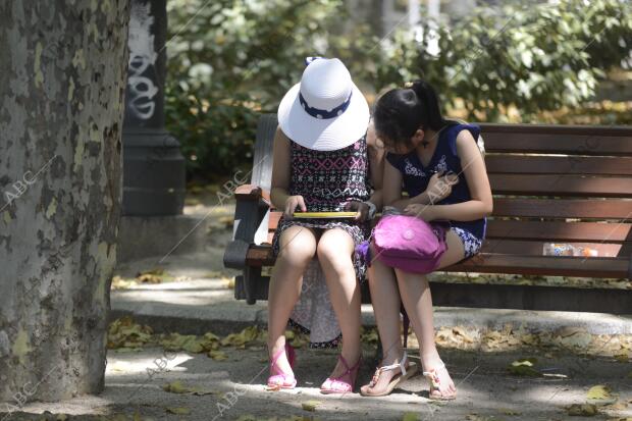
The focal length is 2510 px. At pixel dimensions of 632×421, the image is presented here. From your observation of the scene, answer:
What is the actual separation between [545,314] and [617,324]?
0.52 m

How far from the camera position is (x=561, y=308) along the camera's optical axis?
31.7ft

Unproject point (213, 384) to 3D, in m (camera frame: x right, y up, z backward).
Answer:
(-0.40, -0.69, -9.88)

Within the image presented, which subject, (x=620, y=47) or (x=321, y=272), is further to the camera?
(x=620, y=47)

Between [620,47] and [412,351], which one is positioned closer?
[412,351]

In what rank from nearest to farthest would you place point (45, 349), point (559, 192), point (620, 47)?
point (45, 349) < point (559, 192) < point (620, 47)

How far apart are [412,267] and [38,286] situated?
1392 millimetres

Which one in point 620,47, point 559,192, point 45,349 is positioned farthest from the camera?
point 620,47

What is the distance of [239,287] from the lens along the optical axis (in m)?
10.0

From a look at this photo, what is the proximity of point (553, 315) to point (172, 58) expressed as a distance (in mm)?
8428

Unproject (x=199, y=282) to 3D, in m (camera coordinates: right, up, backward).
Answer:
(-0.66, -0.41, -14.11)

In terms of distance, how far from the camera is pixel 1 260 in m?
8.60

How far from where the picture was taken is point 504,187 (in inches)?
416

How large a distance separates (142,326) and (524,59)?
6.32 m

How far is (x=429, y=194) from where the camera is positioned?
31.4 ft

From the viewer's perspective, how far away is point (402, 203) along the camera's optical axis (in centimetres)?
971

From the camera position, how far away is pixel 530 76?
59.3ft

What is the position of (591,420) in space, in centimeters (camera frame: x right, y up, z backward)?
(95, -73, -867)

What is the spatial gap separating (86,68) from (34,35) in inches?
10.2

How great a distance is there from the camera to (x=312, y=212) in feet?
31.6

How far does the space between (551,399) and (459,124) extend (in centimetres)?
112

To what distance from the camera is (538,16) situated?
18.2m

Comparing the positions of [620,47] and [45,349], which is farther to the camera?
[620,47]
